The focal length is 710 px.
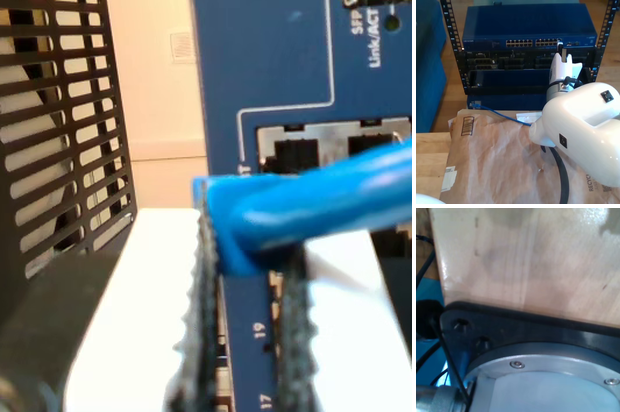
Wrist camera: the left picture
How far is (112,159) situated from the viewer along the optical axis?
1.754 feet

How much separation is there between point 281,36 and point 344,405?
0.073 meters

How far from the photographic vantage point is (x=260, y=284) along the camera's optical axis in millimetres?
135

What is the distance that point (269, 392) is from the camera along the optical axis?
139 millimetres

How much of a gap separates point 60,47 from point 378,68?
1.216ft

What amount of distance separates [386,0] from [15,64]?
0.317 meters

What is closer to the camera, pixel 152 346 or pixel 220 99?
pixel 152 346

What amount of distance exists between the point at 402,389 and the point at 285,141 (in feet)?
0.214

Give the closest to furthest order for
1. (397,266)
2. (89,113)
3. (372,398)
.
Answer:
(372,398) → (397,266) → (89,113)

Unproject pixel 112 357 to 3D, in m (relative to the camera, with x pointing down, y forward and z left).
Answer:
(0.016, 0.076, 0.010)

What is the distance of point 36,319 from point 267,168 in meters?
0.058

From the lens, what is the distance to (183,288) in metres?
0.089

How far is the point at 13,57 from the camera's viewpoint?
399mm

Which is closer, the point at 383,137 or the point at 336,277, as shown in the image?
the point at 336,277

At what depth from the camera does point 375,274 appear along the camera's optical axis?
9.0cm

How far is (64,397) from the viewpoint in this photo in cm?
7.0

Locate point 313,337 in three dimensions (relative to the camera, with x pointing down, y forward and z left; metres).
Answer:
(0.015, 0.077, -0.012)

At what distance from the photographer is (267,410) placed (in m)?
0.140

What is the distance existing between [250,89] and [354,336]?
6.0cm

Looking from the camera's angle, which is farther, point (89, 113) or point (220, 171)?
point (89, 113)

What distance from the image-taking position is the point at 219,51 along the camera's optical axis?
0.409ft

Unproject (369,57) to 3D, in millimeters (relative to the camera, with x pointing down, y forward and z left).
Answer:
(-25, 120, -28)

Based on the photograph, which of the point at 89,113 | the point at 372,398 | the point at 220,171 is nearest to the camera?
the point at 372,398
